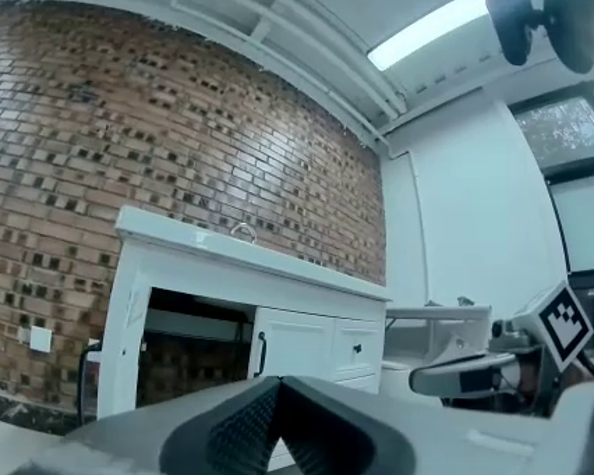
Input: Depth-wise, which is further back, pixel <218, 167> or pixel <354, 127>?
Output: pixel <354, 127>
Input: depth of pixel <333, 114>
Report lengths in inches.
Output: 74.7
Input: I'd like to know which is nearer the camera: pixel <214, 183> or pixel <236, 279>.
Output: pixel <236, 279>
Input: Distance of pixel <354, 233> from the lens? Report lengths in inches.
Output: 64.3
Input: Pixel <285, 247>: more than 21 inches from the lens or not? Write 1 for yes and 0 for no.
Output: 1
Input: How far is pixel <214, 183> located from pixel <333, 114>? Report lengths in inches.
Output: 58.3
